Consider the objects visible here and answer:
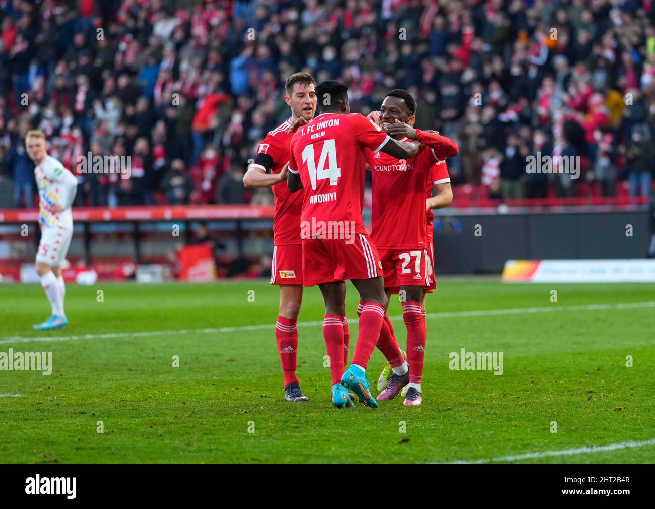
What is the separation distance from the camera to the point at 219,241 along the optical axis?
80.8ft

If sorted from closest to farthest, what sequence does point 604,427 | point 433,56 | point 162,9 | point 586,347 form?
1. point 604,427
2. point 586,347
3. point 433,56
4. point 162,9

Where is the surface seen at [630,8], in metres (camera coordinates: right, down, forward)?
(6.71, -5.44, 23.00)

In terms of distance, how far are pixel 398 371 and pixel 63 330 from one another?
20.8ft

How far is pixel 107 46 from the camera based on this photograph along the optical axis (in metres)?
29.6

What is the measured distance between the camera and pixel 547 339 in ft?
36.2

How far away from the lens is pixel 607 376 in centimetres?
812

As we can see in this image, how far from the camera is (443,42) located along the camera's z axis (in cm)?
2442

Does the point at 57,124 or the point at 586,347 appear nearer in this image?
the point at 586,347

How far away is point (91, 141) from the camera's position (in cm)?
2673

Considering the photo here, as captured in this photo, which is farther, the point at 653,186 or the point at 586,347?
the point at 653,186

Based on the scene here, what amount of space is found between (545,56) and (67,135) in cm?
1211

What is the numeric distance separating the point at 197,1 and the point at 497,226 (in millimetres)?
13993

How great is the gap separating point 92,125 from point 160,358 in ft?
59.8

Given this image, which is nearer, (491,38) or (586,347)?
(586,347)

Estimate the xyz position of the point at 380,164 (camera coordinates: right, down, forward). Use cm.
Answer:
(37, -63, 730)

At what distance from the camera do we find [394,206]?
288 inches

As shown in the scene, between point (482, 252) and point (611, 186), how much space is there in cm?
303

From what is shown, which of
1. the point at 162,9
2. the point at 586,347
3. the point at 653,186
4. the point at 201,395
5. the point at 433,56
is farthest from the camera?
the point at 162,9

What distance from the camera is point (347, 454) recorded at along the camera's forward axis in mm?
5207

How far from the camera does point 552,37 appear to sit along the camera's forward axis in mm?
20938

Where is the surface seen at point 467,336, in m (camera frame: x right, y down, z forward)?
(1.56, 0.91, 11.55)

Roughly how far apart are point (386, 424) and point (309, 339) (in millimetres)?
5492
